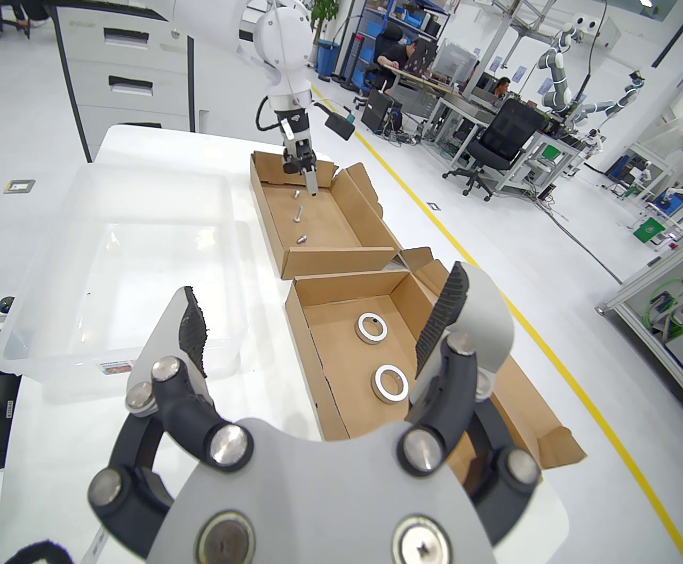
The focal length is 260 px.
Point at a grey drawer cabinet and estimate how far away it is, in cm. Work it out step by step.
Location: (134, 74)
Opposite edges: (67, 84), (190, 55)
Span in pixels = sqrt((190 - 67)^2 + (84 - 55)^2) = 126 px
Real span: about 39.2 cm
Distance = focal length * real span / span in pixels = 260 * 39.2 / 126 = 80.9 cm
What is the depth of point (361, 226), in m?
0.577
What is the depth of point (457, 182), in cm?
318.7
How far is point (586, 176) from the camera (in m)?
4.994
